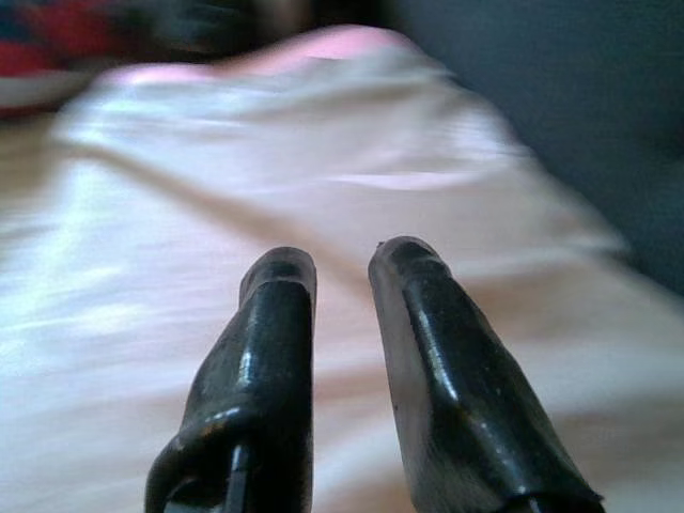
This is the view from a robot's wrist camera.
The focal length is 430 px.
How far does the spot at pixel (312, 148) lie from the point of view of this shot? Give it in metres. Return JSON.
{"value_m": 0.28}
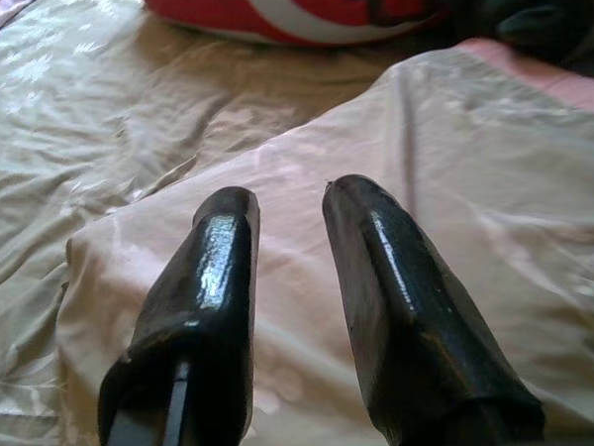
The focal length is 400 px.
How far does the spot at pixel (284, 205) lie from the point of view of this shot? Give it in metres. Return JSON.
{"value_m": 0.34}
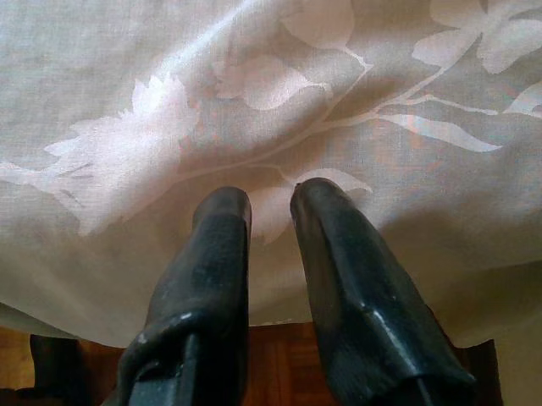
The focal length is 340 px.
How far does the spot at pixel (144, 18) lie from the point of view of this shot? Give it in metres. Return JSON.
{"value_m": 0.13}
